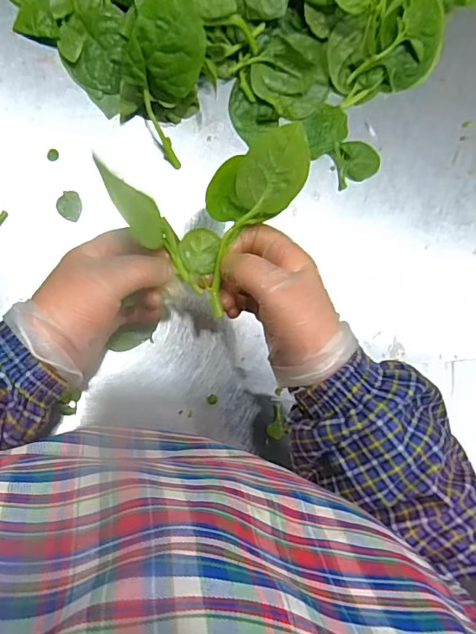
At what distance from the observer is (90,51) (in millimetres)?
450

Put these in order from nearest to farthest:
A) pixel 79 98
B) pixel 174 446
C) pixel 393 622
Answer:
1. pixel 393 622
2. pixel 174 446
3. pixel 79 98

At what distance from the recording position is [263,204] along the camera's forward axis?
35.0 cm

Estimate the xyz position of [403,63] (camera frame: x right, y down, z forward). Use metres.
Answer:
(0.147, -0.230, 0.523)

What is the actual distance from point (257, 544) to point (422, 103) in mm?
481

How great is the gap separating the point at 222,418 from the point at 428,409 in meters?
0.185

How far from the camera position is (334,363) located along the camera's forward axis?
32.9cm

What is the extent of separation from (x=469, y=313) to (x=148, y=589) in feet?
1.577

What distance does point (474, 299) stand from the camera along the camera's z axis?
548 millimetres

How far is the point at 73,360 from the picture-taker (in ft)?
1.015

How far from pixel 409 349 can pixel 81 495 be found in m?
0.403

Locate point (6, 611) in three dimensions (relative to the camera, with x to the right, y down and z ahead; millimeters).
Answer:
(-83, 107, 149)

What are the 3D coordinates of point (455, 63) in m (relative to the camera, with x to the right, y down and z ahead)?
(0.200, -0.236, 0.547)

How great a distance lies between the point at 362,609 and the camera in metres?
0.192

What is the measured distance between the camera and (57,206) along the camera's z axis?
443mm

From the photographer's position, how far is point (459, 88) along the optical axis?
21.62 inches

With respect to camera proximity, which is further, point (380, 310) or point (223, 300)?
point (380, 310)

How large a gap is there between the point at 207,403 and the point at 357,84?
334 mm

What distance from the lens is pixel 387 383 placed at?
0.334 m

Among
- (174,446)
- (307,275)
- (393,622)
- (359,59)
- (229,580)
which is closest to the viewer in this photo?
(229,580)

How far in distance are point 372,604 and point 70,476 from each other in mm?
144

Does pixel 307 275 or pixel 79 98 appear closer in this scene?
pixel 307 275

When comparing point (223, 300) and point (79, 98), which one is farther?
point (79, 98)
